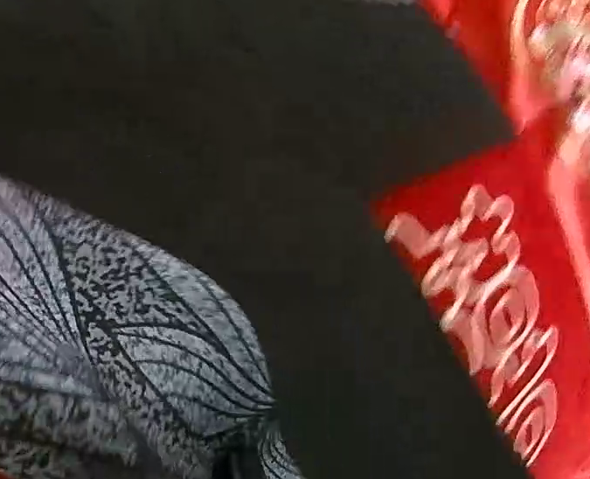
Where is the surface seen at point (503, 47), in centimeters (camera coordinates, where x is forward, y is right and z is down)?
(37.8, 16.3, -14.8)

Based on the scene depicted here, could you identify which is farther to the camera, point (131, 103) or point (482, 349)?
point (482, 349)

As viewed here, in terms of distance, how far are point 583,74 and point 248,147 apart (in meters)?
0.289

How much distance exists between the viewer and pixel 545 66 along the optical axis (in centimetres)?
36.5

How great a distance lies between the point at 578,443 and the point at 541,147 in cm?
22.9

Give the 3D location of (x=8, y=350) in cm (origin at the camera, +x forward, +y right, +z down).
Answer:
(8.1, -4.8, 1.8)

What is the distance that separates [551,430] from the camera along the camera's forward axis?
34.7 cm

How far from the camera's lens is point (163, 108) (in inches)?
7.65

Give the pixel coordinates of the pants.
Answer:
[0, 286]

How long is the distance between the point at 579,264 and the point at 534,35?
0.558 ft

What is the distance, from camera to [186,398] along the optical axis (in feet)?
0.318

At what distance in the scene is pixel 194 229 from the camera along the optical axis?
177 mm

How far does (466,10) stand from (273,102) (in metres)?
0.249

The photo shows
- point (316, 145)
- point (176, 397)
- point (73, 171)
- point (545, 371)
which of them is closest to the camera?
point (176, 397)

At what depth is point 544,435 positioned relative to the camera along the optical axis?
0.341m

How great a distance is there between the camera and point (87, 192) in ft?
0.522

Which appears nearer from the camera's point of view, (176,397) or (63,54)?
(176,397)

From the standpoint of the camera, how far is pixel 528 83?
0.372 m
